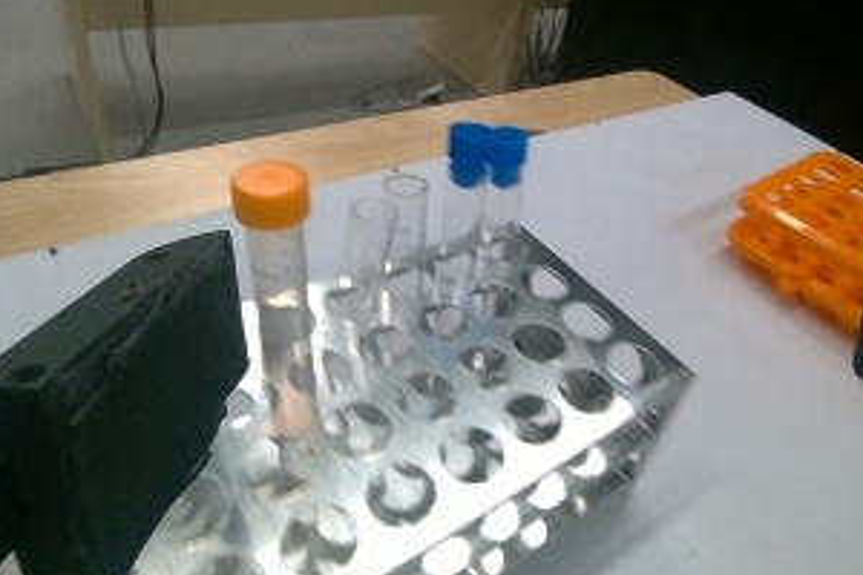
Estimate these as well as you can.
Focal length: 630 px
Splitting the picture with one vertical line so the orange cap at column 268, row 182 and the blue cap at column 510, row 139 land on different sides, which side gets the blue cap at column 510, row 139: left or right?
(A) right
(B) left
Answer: (A)
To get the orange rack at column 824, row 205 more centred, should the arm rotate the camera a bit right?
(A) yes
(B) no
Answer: (A)
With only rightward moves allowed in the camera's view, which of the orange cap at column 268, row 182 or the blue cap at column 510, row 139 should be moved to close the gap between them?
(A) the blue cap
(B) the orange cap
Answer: (B)
